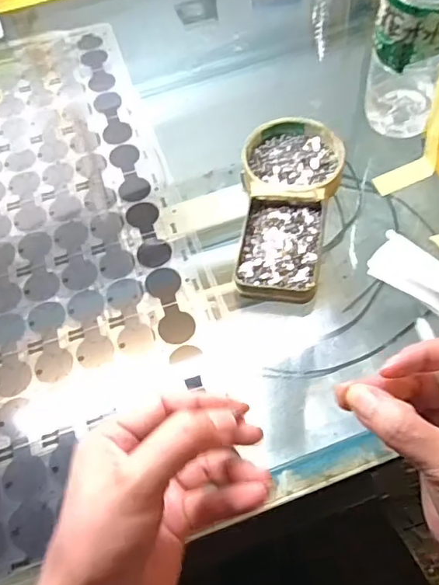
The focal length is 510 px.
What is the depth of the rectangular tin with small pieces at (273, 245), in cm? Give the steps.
Endpoints: (280, 201), (280, 301)
Actual span ≈ 7.6 cm
Span in pixels = 301 − 201 = 100 px
Depth = focal length × actual span ÷ span in pixels = 510 × 7.6 ÷ 100 = 38.8 cm
